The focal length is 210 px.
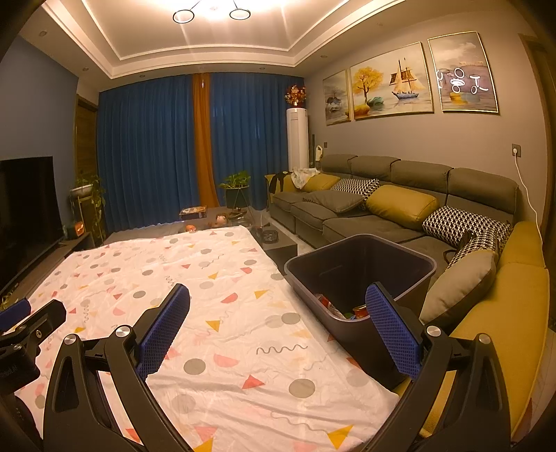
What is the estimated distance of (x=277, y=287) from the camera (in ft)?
1.398

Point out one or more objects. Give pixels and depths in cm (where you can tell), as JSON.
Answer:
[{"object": "crumpled wrapper", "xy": [327, 301]}, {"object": "grey sofa", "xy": [365, 216], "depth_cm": 177.7}, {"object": "red can", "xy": [360, 310]}, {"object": "dark grey bin", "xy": [368, 268], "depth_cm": 48.0}, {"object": "white cloth", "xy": [209, 278], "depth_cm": 46.5}]

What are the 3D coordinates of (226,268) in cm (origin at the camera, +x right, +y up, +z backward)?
(-12.3, -9.9, -51.0)

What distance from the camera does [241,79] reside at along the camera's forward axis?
294.0 cm

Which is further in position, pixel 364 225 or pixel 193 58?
pixel 193 58

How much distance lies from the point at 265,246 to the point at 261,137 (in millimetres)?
2682

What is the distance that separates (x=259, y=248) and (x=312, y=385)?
0.439m

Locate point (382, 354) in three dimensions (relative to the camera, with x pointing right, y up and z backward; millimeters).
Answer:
(174, -209, -277)

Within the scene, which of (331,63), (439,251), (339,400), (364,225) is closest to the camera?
(339,400)

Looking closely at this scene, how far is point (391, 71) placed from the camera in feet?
5.325

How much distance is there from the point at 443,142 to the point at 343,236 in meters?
1.302

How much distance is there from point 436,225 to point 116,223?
405.4cm

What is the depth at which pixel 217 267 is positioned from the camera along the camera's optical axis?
0.517 m

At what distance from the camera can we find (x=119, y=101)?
7.517 feet

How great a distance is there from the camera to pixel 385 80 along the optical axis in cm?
174.0

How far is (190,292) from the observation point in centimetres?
41.0

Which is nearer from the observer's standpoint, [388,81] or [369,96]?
[388,81]

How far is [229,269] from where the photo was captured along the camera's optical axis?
50.2 centimetres
